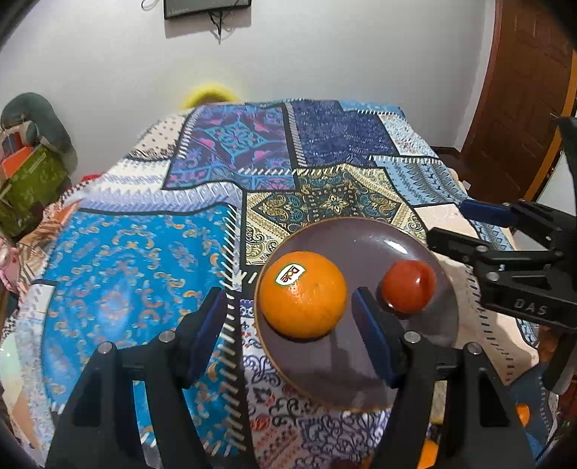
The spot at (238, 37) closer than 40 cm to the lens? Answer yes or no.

No.

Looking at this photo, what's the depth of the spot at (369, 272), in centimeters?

22 cm.

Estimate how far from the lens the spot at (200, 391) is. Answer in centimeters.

14 cm.

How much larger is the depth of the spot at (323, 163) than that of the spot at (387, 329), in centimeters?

29 cm.

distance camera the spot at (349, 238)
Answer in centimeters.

24 cm.

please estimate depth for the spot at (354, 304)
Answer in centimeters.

10 cm.

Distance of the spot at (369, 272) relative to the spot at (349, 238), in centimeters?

4 cm.

